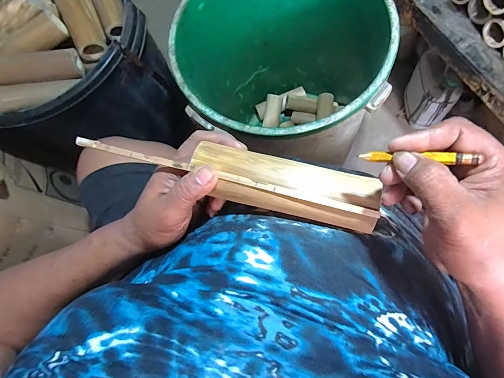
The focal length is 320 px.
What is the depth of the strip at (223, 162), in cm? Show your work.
Opposite edges: (77, 144), (380, 211)
Physical size across the view ~ 28.3 cm
Size in the image = sqrt((380 - 77)**2 + (211 - 144)**2) = 310 px
Depth = focal length * physical size / size in the image = 320 * 28.3 / 310 = 29.2 cm
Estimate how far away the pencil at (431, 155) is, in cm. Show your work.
Opposite edges: (360, 154), (482, 160)
Physical size across the view ~ 8.6 cm
Size in the image = sqrt((482 - 360)**2 + (160 - 154)**2) = 122 px
Depth = focal length * physical size / size in the image = 320 * 8.6 / 122 = 22.6 cm
